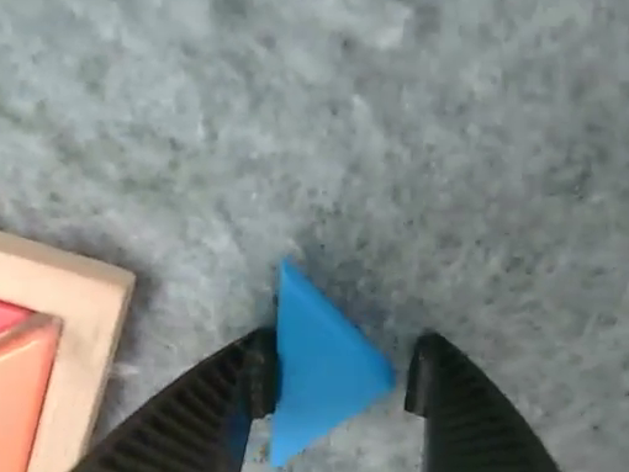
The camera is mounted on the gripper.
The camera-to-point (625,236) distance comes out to 114 millimeters.
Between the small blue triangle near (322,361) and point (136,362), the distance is 40 millimeters.
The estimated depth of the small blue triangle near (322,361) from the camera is 111 millimeters.
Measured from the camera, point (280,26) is 98 millimeters away.
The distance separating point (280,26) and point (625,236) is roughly 79 millimeters.
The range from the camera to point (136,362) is 117 millimeters.
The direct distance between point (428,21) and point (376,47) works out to 10 millimeters.
